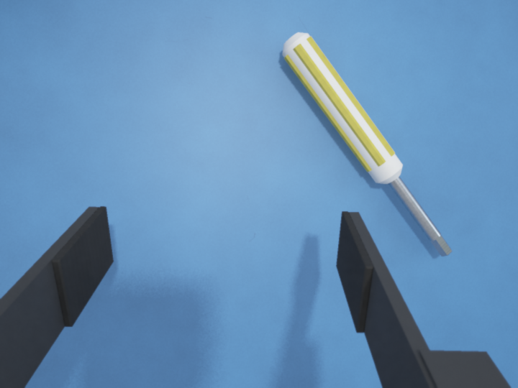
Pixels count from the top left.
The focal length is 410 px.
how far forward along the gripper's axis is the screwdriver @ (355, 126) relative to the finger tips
In the pointing direction, the distance still to close between the jaws and the screwdriver @ (355, 126) is 4.4 cm.
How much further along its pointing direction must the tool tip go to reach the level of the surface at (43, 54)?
The fingertips would draw even with the surface at (43, 54) after a forward move of 5.0 cm.
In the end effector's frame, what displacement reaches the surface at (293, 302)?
Expressed in the hand's own frame, the displacement to the surface at (293, 302) is 2.9 cm right, 4.8 cm down and 2.4 cm forward.
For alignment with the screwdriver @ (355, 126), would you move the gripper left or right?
To bring the tool in line with the screwdriver @ (355, 126), nudge it right.
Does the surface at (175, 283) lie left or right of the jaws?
Horizontally, the surface at (175, 283) is offset from the gripper to the left.
